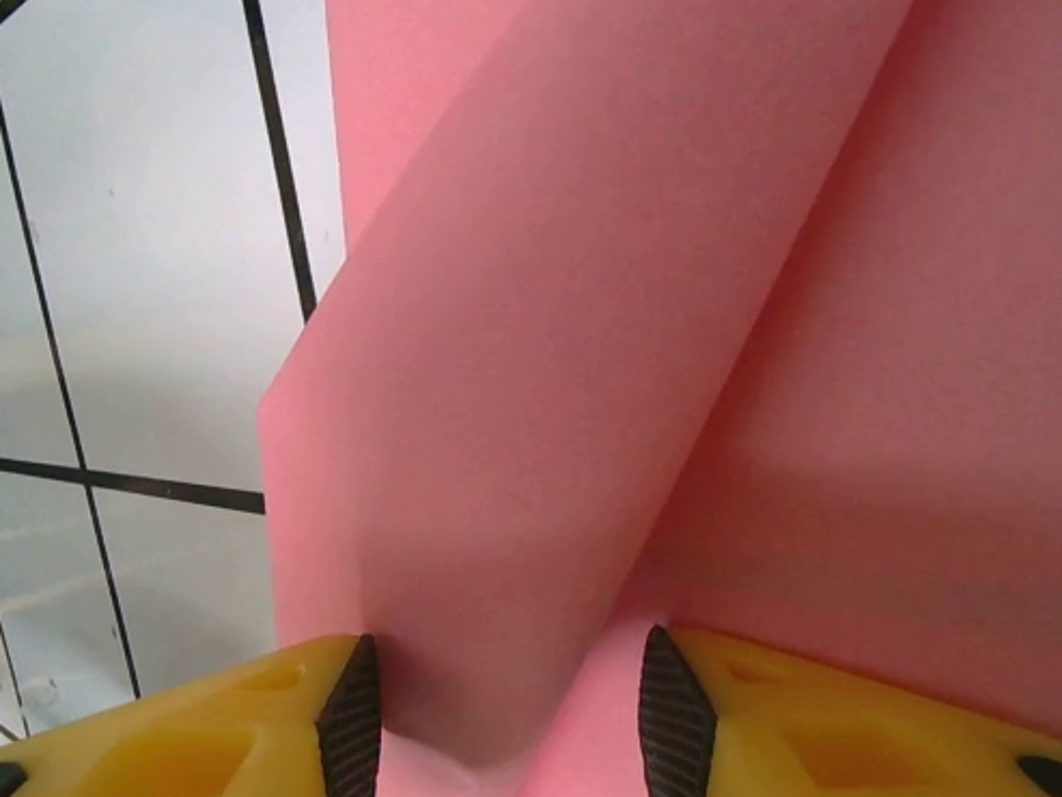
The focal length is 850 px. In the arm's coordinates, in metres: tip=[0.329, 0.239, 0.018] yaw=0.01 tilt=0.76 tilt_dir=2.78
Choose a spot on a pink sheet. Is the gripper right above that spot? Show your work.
Pink sheet: pixel (925, 492)
Spot straight below the gripper: (533, 662)
Offset right in the picture ≈ 0.037 m
Offset up in the picture ≈ 0.027 m
Picture right, in the arm's axes = (cos(yaw), sin(yaw)) = (cos(0.01), sin(0.01)) = (1.000, 0.010)
Picture up, in the arm's axes = (-sin(yaw), cos(yaw)) = (-0.010, 1.000)
Move = offset right × picture right + offset up × picture up = 0.037 × (1.000, 0.010) + 0.027 × (-0.010, 1.000) = (0.037, 0.027) m
New position = tip + move = (0.329, 0.239) + (0.037, 0.027) = (0.366, 0.266) m
Length of the move = √(0.037² + 0.027²) = 0.046 m
Lined up (within 0.02 m)? 0.046 ≥ 0.02, so no
